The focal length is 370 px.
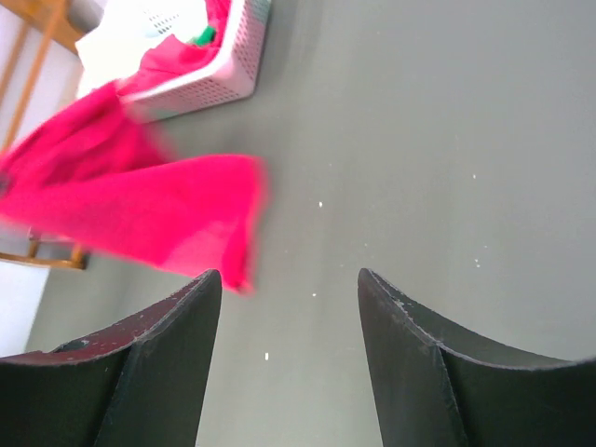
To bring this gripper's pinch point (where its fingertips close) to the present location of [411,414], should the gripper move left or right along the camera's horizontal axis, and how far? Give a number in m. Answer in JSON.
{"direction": "right", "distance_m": 0.030}

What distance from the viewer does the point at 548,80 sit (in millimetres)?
347

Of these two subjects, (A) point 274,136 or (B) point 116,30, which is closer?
(A) point 274,136

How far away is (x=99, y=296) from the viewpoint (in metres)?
0.609

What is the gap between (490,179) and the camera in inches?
13.69

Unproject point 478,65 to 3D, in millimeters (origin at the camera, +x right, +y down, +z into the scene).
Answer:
(193, -173, 387)

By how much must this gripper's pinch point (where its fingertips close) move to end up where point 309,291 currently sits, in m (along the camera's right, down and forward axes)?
(0.017, 0.053, 0.262)

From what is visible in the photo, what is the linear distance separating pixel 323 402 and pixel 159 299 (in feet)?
0.952

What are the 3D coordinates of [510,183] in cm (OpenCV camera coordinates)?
(19.9, -4.0, 33.8)

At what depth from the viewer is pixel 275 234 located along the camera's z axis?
45.9cm

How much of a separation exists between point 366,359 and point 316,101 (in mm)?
330

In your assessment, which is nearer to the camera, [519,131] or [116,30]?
[519,131]

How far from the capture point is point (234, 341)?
444 mm

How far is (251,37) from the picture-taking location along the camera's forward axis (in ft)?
1.725

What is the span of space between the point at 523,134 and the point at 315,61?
0.291 meters

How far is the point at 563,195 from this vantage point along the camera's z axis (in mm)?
313

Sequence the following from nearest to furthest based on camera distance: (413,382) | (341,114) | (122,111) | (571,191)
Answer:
(413,382) → (571,191) → (122,111) → (341,114)

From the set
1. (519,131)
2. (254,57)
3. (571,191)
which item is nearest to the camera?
(571,191)

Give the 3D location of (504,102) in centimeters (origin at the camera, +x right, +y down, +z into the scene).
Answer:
(20.7, -12.4, 36.2)

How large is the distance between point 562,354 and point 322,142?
326 millimetres

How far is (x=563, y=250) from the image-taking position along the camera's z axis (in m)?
0.302

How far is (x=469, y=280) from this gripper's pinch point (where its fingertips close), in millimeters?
245

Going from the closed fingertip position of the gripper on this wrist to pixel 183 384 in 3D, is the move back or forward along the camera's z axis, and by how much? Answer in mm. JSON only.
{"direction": "back", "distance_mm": 51}

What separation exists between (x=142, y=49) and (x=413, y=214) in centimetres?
61.6

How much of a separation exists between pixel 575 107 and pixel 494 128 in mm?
66

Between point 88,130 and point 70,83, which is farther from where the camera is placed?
point 70,83

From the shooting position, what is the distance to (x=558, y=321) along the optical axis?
291mm
